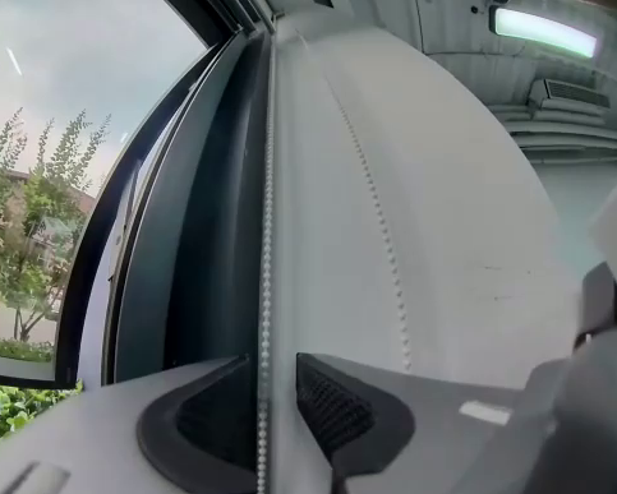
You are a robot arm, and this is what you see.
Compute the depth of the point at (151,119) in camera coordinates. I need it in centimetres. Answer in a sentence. The camera sees the point at (151,119) at a depth of 21.0 cm.
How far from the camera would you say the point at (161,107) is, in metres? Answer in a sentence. The point at (161,107) appears at a camera distance of 0.220 m.
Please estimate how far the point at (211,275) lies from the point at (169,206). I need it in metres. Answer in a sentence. Going straight from the point at (211,275) to the point at (169,206) covers 0.057 m.
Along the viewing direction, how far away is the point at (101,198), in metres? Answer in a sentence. The point at (101,198) sits 0.163 m from the camera.
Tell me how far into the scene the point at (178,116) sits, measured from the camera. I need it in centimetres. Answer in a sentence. The point at (178,116) appears at a camera distance of 14.0 cm.
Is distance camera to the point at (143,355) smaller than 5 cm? No.
